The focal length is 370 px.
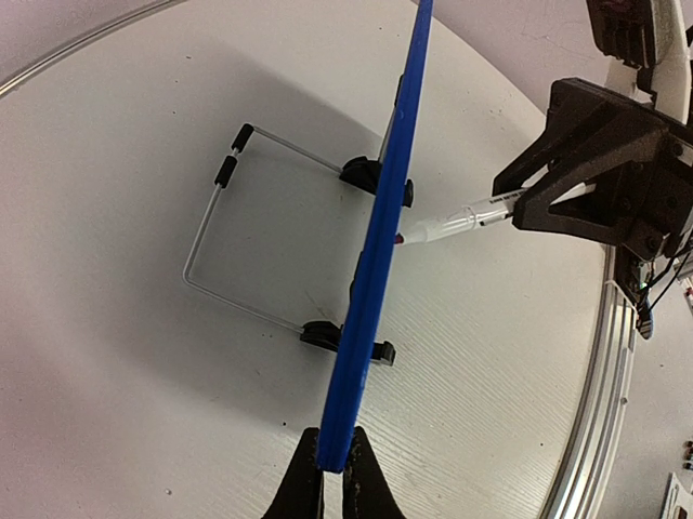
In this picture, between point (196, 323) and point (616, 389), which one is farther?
point (616, 389)

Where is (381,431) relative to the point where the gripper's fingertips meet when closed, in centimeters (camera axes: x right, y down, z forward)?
(3.5, 9.0, 17.2)

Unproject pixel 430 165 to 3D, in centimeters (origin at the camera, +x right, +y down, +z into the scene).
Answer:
(10.5, -9.7, 39.7)

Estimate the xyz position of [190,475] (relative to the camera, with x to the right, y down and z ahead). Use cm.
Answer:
(-10.0, 15.1, 20.5)

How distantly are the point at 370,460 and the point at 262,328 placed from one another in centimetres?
20.1

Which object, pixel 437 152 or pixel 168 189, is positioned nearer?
pixel 168 189

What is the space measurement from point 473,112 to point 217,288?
1.399 feet

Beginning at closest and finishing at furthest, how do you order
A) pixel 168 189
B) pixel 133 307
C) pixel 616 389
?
pixel 133 307, pixel 168 189, pixel 616 389

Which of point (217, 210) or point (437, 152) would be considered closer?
point (217, 210)

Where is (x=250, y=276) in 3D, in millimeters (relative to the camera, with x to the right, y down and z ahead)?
(-66, 18, 277)

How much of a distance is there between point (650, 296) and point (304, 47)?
68.5 cm

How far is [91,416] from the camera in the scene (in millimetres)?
195

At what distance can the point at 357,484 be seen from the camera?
0.213ft

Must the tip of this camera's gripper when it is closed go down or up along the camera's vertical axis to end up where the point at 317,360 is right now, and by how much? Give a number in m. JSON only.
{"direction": "down", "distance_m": 0.030}

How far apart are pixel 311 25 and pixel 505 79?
376 millimetres

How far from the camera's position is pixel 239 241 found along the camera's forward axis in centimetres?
28.4

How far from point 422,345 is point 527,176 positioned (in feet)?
0.657

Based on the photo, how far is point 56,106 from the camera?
263 millimetres

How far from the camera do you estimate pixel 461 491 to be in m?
0.268

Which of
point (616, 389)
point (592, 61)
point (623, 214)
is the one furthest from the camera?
point (592, 61)

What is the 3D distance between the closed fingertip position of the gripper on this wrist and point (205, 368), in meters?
0.174

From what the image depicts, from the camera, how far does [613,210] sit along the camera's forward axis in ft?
0.480

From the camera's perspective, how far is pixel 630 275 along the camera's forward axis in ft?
1.546

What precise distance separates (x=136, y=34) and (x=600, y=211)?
1.513 ft

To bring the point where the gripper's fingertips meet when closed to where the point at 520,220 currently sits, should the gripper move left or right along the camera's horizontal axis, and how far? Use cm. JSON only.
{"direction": "right", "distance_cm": 7.4}

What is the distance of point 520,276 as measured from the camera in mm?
389

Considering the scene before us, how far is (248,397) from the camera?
24.2 centimetres
